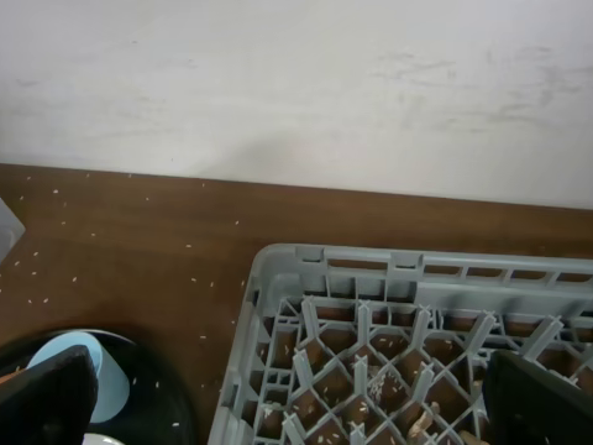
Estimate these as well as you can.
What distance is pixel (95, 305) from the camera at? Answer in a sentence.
Pixel (95, 305) appears at a camera distance of 20in.
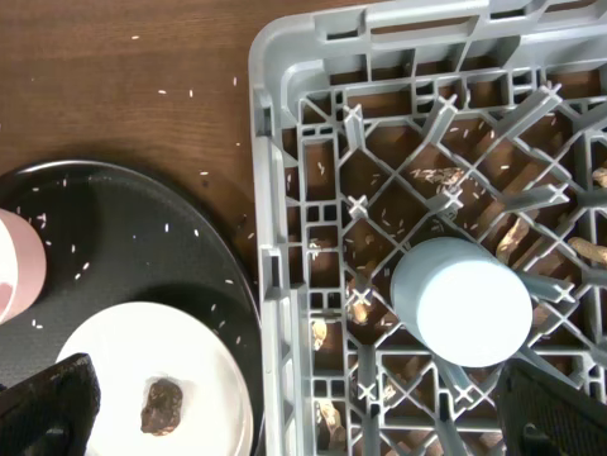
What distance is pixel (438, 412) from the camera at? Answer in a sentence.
Pixel (438, 412) appears at a camera distance of 12in.
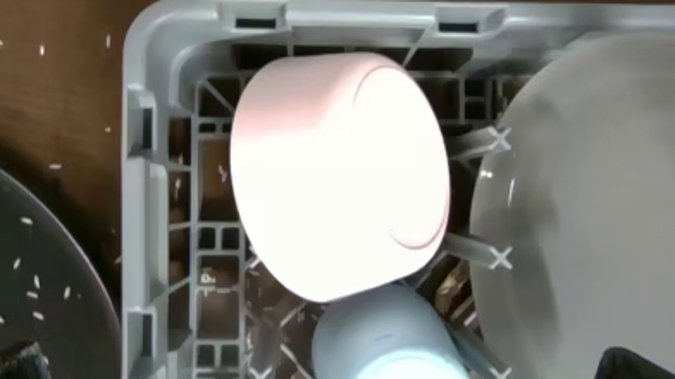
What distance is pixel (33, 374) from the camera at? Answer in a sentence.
Pixel (33, 374) appears at a camera distance of 4in.
